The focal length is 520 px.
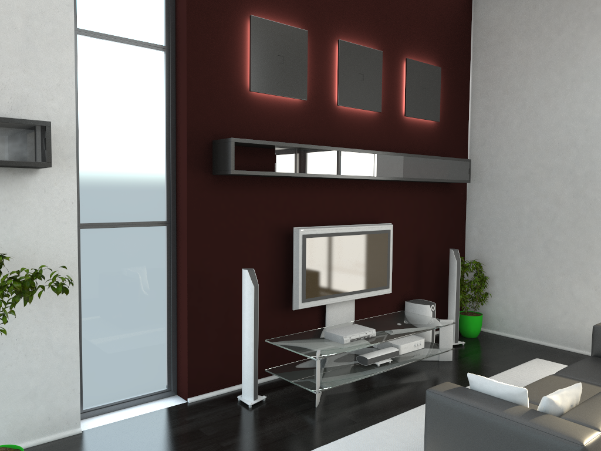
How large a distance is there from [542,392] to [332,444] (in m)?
1.58

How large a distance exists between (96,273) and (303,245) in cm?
188

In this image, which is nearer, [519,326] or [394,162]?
[394,162]

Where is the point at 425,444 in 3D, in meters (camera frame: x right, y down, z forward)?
(0.75, 1.32, 3.13)

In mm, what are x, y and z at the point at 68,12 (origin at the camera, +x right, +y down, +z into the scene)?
(-1672, -1533, 3750)

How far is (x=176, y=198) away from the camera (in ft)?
15.0

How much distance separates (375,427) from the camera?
160 inches

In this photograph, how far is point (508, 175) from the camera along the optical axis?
669 centimetres

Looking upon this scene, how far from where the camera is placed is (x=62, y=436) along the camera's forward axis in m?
3.85

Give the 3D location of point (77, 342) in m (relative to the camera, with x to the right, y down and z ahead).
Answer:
(-1.68, 0.88, 3.91)

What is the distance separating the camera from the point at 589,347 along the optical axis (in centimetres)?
600

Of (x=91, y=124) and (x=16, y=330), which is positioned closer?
(x=16, y=330)

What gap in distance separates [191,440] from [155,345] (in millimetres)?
1005

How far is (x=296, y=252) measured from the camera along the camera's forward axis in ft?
16.5

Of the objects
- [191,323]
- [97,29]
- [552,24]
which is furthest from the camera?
[552,24]

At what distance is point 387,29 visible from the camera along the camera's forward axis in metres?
5.94

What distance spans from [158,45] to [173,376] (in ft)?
9.49

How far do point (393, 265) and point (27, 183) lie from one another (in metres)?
4.06

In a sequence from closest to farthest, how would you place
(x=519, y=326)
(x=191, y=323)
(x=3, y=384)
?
(x=3, y=384) → (x=191, y=323) → (x=519, y=326)

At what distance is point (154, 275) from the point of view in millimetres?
4509

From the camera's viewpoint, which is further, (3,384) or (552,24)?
(552,24)

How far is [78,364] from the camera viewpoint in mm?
3926

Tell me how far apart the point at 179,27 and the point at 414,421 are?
380 cm
